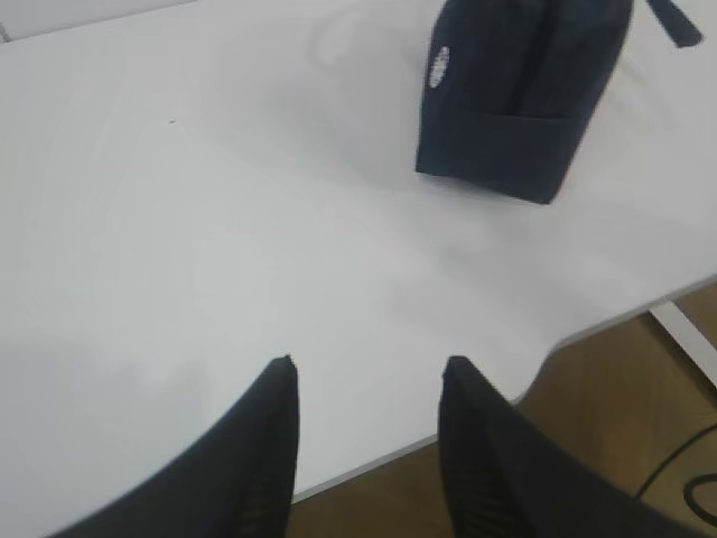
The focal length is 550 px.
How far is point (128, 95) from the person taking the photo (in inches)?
23.56

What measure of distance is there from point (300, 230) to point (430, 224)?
115mm

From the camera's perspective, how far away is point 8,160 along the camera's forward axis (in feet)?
1.777

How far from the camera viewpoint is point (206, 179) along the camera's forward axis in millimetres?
521

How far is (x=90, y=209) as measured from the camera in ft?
1.646

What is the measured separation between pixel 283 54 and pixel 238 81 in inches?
2.67

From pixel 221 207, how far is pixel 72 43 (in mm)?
338

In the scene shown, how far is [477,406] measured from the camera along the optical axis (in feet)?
0.309

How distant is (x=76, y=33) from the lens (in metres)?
0.672

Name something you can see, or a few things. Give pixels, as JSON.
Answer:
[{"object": "dark cable", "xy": [689, 494]}]

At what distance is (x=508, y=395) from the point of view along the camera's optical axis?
1.282 ft

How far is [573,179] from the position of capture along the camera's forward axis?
51.7 cm

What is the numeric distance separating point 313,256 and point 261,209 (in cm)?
7.2

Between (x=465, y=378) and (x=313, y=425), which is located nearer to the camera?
(x=465, y=378)

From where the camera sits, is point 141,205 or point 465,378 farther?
point 141,205

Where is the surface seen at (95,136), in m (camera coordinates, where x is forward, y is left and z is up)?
(0.560, 0.265, 0.115)

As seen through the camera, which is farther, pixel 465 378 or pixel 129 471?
pixel 129 471

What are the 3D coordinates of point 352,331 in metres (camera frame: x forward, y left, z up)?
(0.423, 0.005, -0.062)
